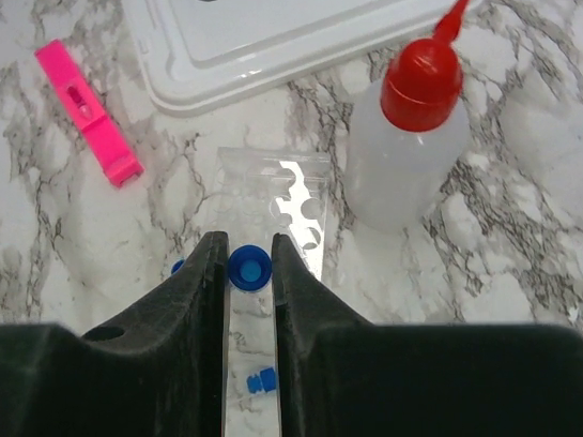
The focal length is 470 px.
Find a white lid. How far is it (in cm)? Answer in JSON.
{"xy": [304, 14], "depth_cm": 37.5}
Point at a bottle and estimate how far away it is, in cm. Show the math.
Pixel: (408, 140)
Edge pixels: (355, 103), (464, 110)
Apparent size = sqrt((464 - 355)^2 + (110 - 103)^2) = 109 px
True size: about 5.2 cm
Depth = focal length * true size / apparent size = 470 * 5.2 / 109 = 22.4 cm
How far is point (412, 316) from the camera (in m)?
0.288
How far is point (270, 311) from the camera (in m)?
0.298
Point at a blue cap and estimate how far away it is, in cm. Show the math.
Pixel: (247, 261)
Edge pixels: (249, 244), (249, 290)
Apparent size = 290 - 244 = 46 px
True size: about 1.2 cm
Depth = focal length * true size / apparent size = 470 * 1.2 / 46 = 12.3 cm
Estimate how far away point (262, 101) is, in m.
0.362
